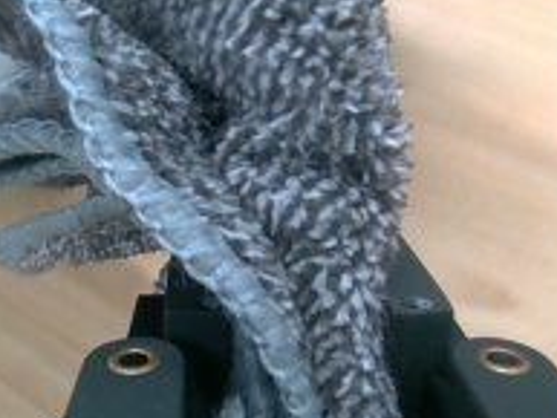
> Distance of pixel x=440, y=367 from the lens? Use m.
0.078 meters
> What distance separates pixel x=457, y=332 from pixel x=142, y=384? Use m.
0.040 meters
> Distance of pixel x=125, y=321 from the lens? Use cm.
18.8 centimeters
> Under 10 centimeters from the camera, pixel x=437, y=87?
no
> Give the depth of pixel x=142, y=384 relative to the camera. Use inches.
2.6 inches
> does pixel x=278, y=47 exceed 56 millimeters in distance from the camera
yes
